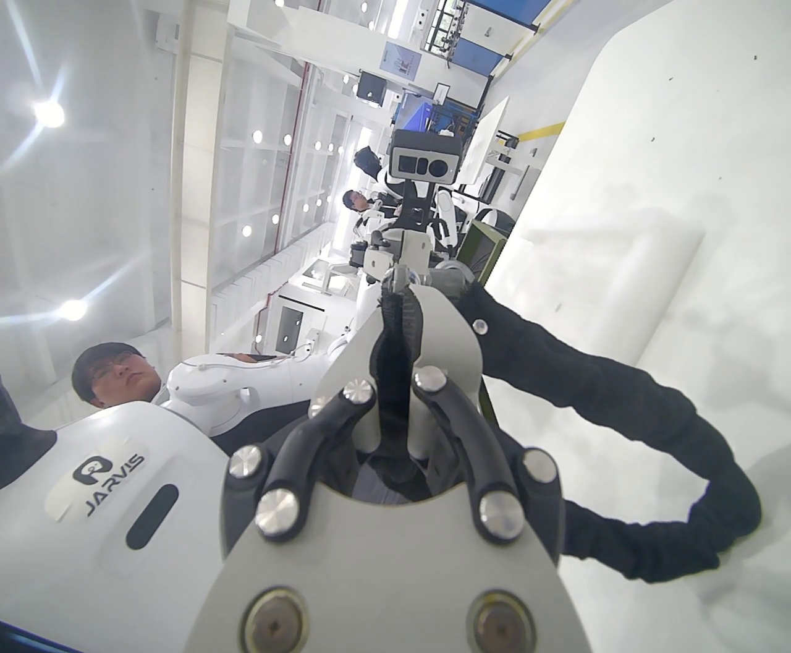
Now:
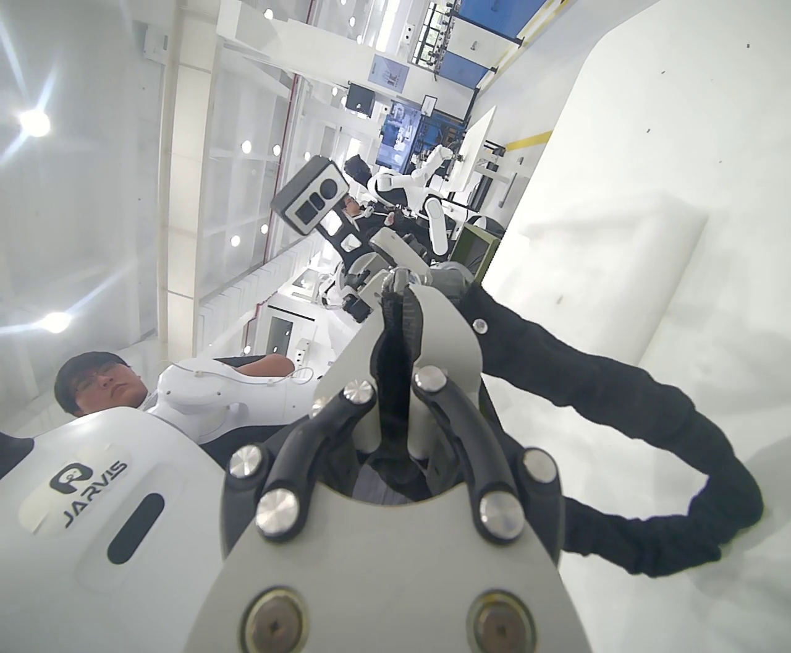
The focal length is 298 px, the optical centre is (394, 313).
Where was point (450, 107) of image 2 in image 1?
[463, 95]
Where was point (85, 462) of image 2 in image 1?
[105, 455]
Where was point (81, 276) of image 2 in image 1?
[97, 265]
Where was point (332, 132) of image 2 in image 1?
[343, 121]
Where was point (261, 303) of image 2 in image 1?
[272, 293]
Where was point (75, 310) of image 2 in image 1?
[91, 298]
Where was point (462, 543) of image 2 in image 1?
on the gripper
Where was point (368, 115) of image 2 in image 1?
[379, 103]
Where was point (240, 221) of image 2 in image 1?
[251, 211]
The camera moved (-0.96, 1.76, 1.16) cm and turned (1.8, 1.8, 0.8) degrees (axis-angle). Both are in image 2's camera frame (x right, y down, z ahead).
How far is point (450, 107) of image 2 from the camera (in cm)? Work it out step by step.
Match in image 1: (463, 95)
Lens distortion: small
Corrected for the turn = (463, 95) rotated by (-1.8, -1.8, -0.8) degrees = (449, 110)
Shift in y = 110 - 107 = 3 px, too small to triangulate
Depth by eye ~ 481.7 cm
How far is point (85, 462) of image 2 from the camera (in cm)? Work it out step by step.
Match in image 1: (105, 455)
Lens distortion: too large to triangulate
Depth by eye ~ 27.9 cm
